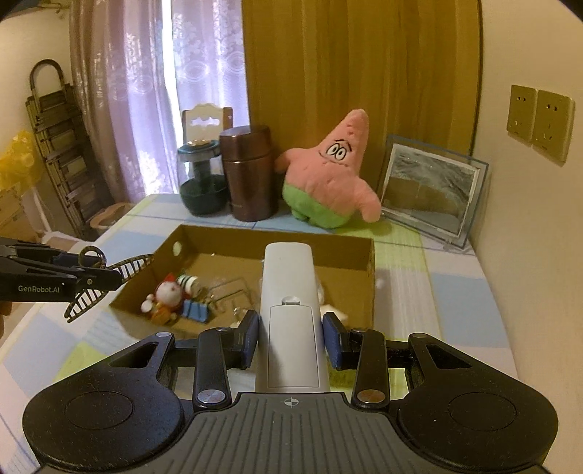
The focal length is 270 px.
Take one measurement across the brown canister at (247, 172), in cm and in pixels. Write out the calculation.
True span ≈ 10.0 cm
Opposite edges: (226, 176), (273, 169)
Apparent span = sqrt((273 - 226)^2 + (176 - 169)^2) = 48 px
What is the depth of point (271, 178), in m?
0.56
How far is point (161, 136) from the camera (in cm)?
148.1
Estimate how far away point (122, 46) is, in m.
1.11
